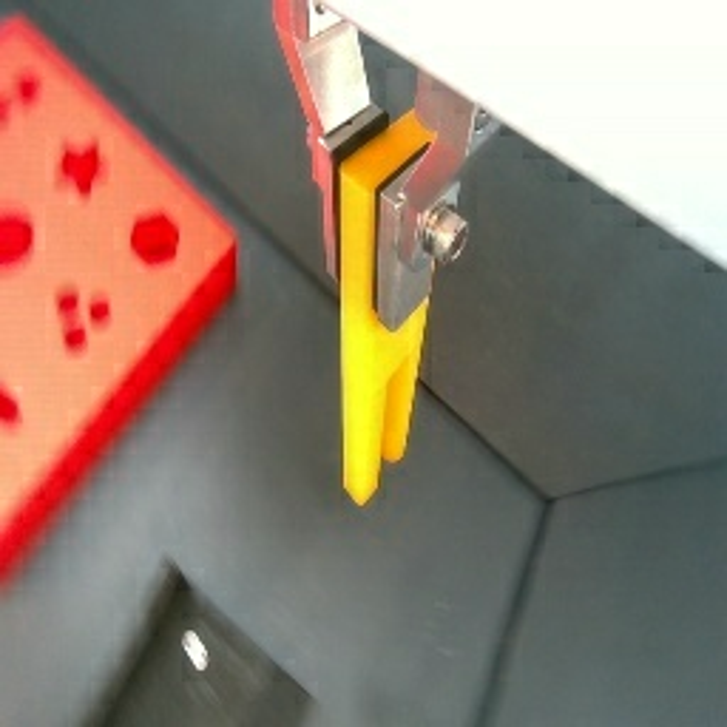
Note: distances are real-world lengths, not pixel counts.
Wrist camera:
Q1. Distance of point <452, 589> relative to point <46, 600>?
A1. 11.2 in

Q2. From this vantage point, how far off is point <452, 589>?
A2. 13.7 in

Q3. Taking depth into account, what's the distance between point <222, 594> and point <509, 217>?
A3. 11.8 in

